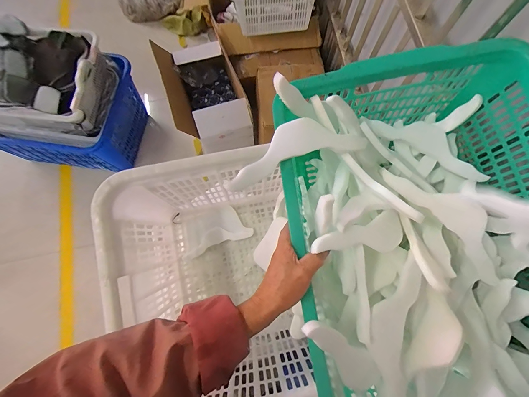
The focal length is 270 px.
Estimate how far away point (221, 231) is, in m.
0.924
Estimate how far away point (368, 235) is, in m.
0.399
